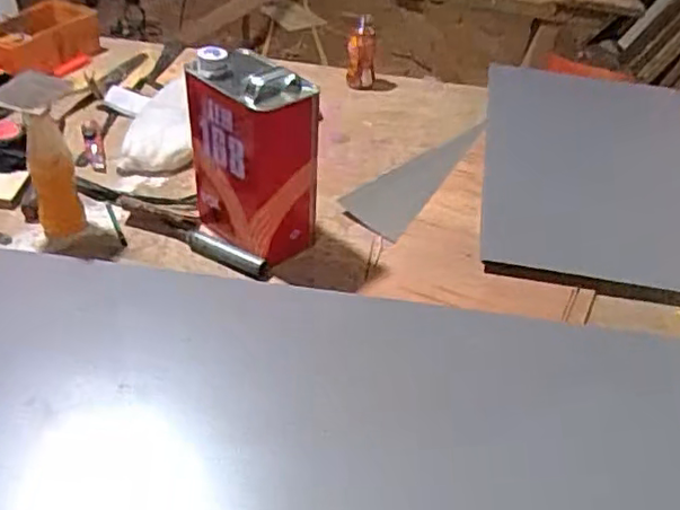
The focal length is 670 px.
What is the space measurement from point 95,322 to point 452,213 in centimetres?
55.8

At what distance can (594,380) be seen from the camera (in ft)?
2.60

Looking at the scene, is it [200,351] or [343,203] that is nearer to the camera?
[200,351]

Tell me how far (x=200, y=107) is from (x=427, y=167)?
1.388 feet

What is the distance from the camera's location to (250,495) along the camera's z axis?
2.987 ft

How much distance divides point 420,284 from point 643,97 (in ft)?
3.27

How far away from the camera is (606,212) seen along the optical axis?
1.82 meters

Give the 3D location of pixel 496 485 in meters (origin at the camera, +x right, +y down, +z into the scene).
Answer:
(0.199, 0.291, 0.833)

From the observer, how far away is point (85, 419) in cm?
92.1

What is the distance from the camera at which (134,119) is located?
1.31m

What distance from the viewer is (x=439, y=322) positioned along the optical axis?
0.88 meters

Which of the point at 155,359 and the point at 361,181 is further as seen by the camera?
the point at 361,181

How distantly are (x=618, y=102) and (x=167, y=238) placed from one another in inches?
45.97

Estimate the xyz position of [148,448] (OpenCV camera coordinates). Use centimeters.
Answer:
(-25.6, 26.1, 90.5)

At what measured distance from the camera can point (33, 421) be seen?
928 millimetres

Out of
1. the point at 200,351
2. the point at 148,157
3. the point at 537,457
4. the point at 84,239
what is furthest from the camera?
the point at 148,157

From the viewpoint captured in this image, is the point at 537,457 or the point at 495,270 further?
the point at 495,270

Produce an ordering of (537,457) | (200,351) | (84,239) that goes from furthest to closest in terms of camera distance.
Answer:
(84,239), (200,351), (537,457)

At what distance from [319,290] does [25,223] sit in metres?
0.47

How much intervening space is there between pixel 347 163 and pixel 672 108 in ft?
2.89

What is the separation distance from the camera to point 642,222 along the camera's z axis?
1.79m

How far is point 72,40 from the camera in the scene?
5.192 feet

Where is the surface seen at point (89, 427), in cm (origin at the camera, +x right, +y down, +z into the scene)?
(-33.9, 23.5, 92.0)
